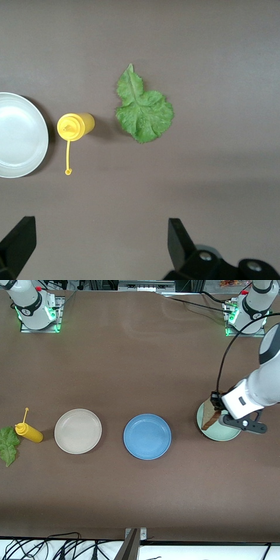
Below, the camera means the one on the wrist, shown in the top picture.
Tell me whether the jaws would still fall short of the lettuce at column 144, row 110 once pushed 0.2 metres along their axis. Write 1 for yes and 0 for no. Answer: 1
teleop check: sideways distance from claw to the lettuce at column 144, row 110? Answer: 7.1 centimetres to the right, more or less.
